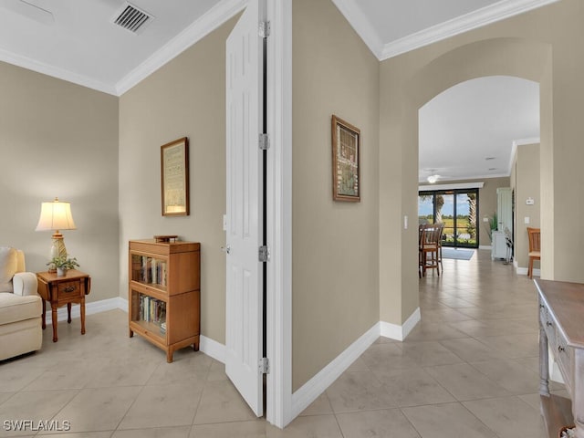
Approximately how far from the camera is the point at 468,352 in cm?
246

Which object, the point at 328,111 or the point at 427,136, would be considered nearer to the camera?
the point at 328,111

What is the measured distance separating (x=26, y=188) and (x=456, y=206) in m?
12.7

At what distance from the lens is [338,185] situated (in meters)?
2.13

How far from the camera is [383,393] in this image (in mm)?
1883

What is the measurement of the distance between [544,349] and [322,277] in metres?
1.29

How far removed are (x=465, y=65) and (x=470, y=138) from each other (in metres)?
3.76

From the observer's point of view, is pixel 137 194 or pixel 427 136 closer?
pixel 137 194

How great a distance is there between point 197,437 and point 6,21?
3535 millimetres

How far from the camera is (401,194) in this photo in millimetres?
2715

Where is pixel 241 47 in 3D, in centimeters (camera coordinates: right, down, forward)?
(-33, -111, 185)

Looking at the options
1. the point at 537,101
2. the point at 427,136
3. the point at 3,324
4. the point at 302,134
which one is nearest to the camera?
the point at 302,134

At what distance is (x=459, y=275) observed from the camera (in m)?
5.90

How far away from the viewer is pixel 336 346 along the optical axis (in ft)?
6.92

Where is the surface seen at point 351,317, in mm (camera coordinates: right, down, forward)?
(485, 796, 2324)

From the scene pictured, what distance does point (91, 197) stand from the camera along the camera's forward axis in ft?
11.3

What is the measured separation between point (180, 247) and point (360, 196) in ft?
5.18

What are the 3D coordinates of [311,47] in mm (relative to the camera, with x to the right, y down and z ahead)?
(129, -1122, 1877)

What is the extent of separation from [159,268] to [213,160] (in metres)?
1.06

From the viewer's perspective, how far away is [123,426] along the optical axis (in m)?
1.58

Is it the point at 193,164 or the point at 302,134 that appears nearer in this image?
the point at 302,134

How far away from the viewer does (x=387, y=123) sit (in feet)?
9.09

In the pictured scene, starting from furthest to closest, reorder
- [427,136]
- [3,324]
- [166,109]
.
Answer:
[427,136] > [166,109] > [3,324]
